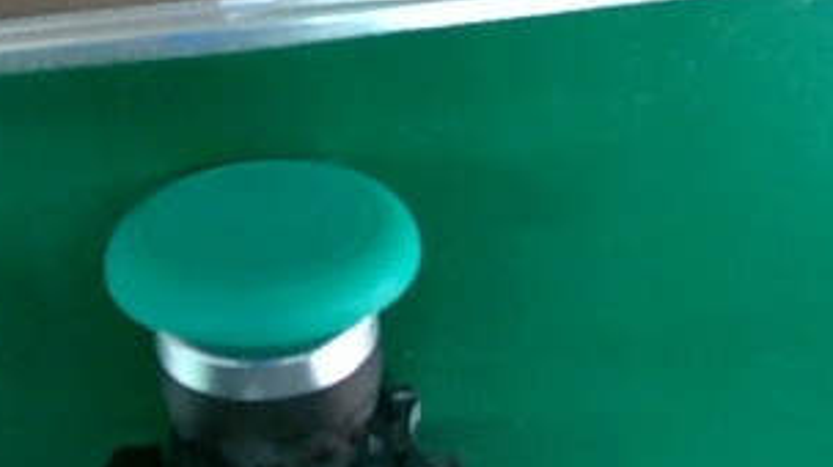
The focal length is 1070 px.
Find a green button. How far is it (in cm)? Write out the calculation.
Pixel: (265, 256)
Edges: (105, 258), (419, 258)
Apparent size = 419 - 105 = 314 px
True size ~ 3.9 cm
Distance from the camera = focal length * true size / apparent size = 1070 * 3.9 / 314 = 13.3 cm
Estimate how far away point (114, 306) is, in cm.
15.3
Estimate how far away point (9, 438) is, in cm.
15.7
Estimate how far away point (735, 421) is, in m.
0.17
